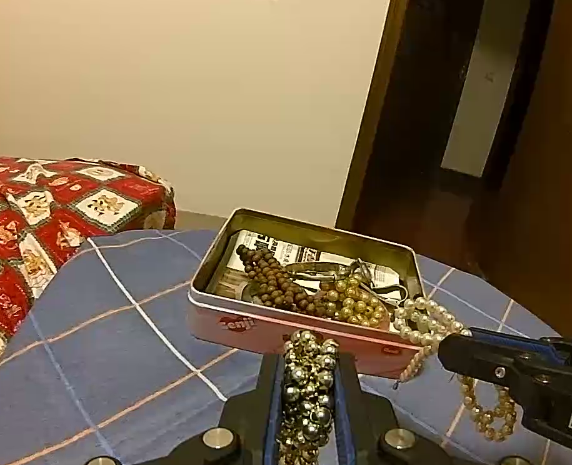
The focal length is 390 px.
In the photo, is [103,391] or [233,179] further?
[233,179]

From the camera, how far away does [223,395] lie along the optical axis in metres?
0.259

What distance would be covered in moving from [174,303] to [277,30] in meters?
1.219

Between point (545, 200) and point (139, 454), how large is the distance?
5.417 ft

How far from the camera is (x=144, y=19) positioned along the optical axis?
48.27 inches

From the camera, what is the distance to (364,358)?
11.46 inches

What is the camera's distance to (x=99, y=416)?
216 mm

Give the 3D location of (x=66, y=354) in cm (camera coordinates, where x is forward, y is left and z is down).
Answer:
(25.1, 17.1, 9.0)

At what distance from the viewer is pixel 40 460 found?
0.562ft

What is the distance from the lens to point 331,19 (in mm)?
1233

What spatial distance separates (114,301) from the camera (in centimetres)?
31.5

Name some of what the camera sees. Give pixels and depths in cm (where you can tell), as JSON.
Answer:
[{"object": "dark metallic bead necklace", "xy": [308, 396]}, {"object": "pink open tin", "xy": [237, 327], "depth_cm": 29.3}, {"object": "pearls", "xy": [425, 318], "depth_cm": 19.0}]

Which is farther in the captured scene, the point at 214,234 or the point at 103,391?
the point at 214,234

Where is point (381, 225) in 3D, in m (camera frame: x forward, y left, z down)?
(2.057, -0.517, -0.039)

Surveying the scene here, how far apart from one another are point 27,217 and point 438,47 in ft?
10.121

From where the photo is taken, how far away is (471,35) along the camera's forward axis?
8.490 feet

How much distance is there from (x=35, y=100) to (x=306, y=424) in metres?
1.771

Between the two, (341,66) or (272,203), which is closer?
(341,66)
